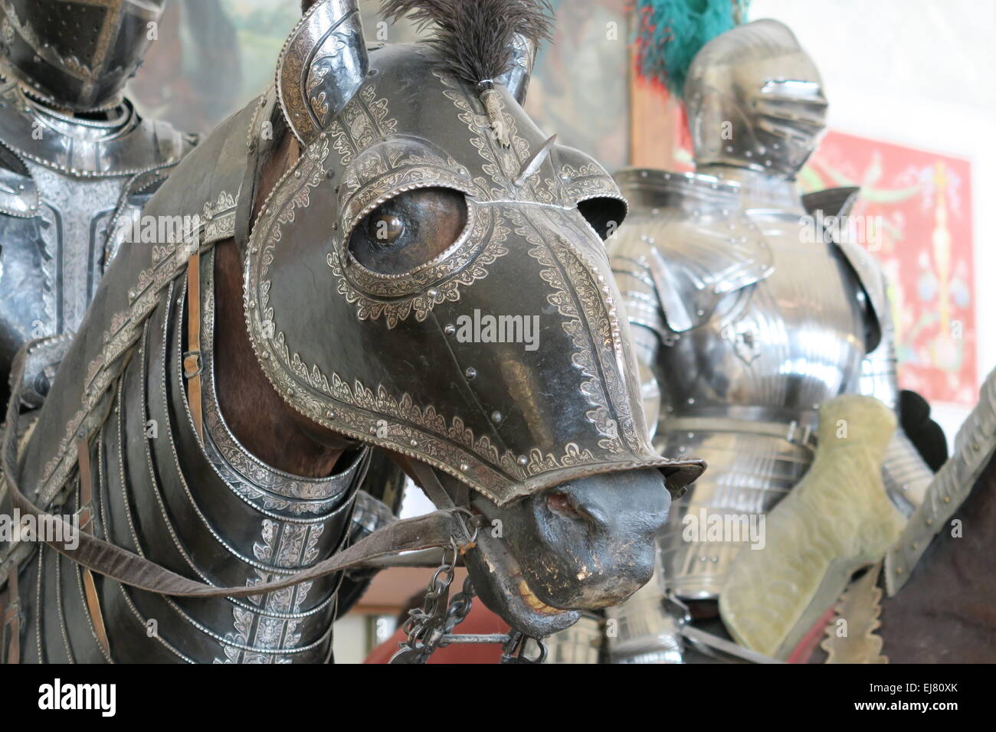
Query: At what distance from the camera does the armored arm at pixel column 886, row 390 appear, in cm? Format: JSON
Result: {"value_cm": 309.1}
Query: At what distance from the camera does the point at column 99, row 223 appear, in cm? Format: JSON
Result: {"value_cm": 217.4}
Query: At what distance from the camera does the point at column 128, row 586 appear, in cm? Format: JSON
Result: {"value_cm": 181.6}
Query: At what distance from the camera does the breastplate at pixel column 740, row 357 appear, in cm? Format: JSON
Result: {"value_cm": 291.3}
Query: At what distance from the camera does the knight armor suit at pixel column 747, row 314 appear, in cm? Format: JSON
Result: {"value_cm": 294.0}
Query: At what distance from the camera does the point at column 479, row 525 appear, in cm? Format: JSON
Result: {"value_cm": 166.7}
